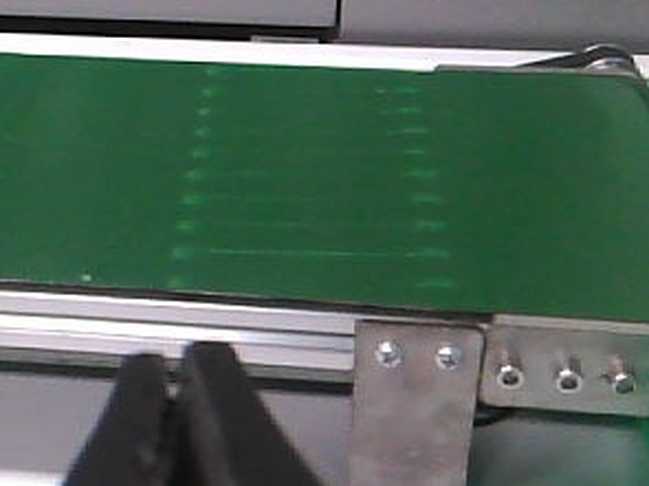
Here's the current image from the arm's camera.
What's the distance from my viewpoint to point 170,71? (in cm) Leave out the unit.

41

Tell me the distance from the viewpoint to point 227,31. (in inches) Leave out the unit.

24

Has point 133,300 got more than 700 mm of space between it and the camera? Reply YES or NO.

NO.

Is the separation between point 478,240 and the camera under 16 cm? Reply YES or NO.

NO.

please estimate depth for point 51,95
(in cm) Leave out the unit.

39

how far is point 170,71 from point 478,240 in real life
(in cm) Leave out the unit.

15

